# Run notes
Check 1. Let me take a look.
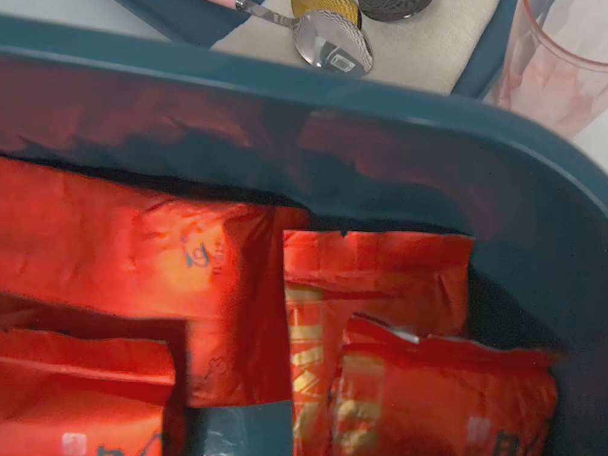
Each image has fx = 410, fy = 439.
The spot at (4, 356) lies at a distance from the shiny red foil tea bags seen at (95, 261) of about 3 centimeters.
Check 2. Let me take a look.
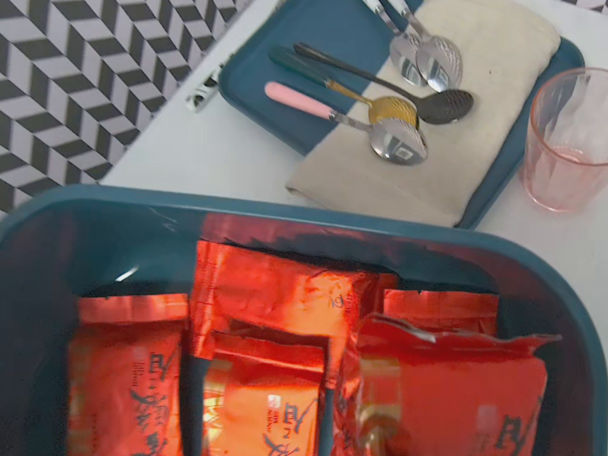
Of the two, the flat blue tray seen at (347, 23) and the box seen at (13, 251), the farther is the flat blue tray.
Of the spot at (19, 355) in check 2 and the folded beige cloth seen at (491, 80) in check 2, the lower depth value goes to the spot at (19, 355) in check 2.
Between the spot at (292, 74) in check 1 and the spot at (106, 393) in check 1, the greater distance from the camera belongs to the spot at (106, 393) in check 1.
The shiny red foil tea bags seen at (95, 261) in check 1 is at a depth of 11 centimeters.
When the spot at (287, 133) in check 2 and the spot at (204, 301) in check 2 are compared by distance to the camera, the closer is the spot at (204, 301) in check 2.
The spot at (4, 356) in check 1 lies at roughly 11 centimeters from the camera.
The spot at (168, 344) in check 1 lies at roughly 11 centimeters from the camera.
